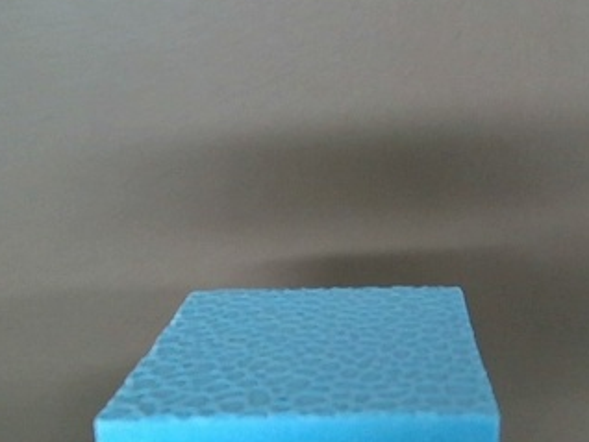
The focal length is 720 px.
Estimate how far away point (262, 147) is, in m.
0.217
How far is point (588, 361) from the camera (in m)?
0.247
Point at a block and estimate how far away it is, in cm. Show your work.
Position in the image: (291, 424)
Endpoints: (97, 438), (496, 414)
Apparent span = √((496 − 97)² + (438 − 414)²) = 400 px
True span ≈ 5.7 cm
Distance = focal length × true span ÷ apparent span = 720 × 5.7 ÷ 400 = 10.3 cm
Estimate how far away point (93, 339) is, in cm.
22.3
